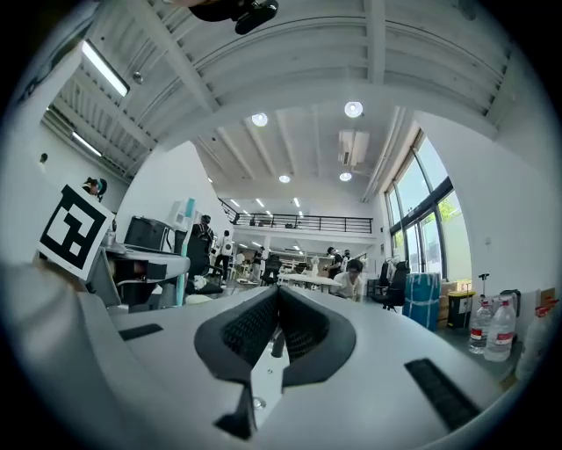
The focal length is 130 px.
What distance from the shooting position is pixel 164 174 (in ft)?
7.066

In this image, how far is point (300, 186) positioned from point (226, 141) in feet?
12.992

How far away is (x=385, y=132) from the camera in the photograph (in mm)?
3168

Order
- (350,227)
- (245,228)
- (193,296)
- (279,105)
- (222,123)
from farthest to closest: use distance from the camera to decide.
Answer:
(245,228)
(350,227)
(222,123)
(279,105)
(193,296)

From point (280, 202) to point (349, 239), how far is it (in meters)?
3.768

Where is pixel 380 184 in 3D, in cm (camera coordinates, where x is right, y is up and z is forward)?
(393.2, 152.5, 445.3)

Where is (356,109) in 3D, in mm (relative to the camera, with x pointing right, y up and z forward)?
(1922, 2881, 2501)

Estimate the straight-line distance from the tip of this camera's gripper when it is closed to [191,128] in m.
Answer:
2.330

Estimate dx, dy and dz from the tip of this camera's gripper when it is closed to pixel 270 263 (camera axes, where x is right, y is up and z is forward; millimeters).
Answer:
(-318, -1111, 3601)

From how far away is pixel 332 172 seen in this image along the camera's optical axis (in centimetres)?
566.6

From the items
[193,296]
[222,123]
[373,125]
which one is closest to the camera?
[193,296]

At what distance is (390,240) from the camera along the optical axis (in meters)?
4.149

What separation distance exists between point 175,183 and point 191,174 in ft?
2.202

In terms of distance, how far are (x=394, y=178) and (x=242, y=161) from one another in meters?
6.477

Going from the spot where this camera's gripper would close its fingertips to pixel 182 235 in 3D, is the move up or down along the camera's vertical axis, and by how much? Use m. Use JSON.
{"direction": "down", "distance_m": 0.095}

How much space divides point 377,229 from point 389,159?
284.0cm

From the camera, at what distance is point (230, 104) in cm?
123.3

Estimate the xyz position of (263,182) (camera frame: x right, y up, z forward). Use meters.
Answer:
(-0.943, 2.170, 6.965)

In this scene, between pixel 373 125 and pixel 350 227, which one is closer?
pixel 373 125

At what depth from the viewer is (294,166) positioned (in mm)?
5973

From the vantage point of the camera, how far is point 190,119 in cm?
140.9

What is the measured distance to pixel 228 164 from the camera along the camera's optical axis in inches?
244.18

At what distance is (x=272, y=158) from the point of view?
5873mm

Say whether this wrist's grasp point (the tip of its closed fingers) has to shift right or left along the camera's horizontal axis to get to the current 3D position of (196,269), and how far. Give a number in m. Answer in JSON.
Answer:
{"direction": "left", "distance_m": 1.004}

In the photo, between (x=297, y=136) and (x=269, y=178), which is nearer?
(x=297, y=136)

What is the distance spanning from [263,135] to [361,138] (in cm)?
361.0

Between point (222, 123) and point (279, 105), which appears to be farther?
point (222, 123)
